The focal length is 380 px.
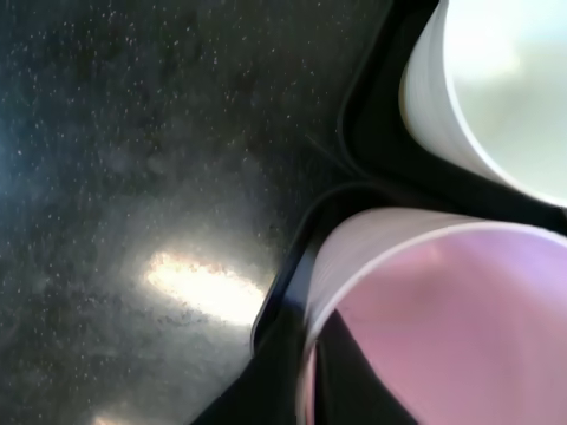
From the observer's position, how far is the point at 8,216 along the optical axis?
0.600 ft

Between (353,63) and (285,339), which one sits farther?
(353,63)

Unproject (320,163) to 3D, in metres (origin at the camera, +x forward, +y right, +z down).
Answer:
(0.177, 0.017, -0.023)

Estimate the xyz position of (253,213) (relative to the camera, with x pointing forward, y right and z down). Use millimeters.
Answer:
(177, -14, 0)

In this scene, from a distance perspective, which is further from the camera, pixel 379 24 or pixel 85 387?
pixel 85 387

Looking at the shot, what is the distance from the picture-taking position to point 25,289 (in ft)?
0.61

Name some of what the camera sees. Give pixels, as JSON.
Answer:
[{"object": "pale cup", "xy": [556, 95]}]

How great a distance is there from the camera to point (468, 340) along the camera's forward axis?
12.2cm

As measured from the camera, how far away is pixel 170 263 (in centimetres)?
18.3

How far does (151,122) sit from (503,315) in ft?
0.52

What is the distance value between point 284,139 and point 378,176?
0.152ft

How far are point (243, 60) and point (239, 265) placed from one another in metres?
0.09

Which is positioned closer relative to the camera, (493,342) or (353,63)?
(493,342)

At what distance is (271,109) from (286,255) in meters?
0.07

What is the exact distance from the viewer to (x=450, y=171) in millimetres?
173

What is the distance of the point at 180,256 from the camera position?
0.599 feet

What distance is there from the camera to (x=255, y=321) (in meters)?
0.18

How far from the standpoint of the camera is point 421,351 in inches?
5.22
